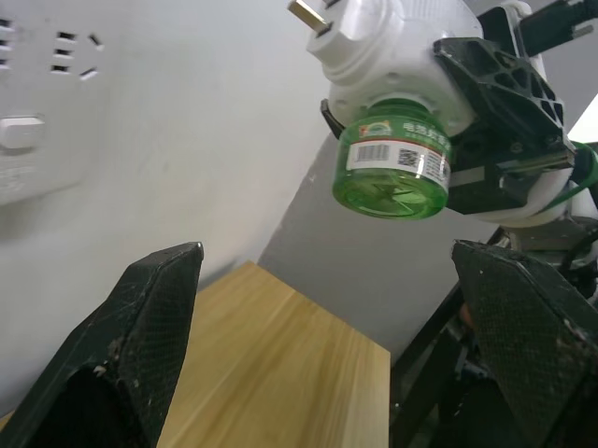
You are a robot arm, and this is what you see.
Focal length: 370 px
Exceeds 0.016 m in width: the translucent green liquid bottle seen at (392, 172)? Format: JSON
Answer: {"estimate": true}
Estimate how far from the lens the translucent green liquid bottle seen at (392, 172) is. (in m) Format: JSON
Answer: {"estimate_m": 0.12}
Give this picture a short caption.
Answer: Robot arm above a wooden tabletop
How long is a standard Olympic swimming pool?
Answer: 50 metres
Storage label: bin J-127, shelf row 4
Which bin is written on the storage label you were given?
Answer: The storage label says bin J-127.
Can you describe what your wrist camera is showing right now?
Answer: Two dark, textured gripper fingers frame the bottom corners of the view, with a wooden surface between them. At the upper right, a white and black robot arm is next to a translucent green container with a printed label. A pale wall with a white power strip or socket panel is on the left.
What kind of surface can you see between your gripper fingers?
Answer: A light wooden surface
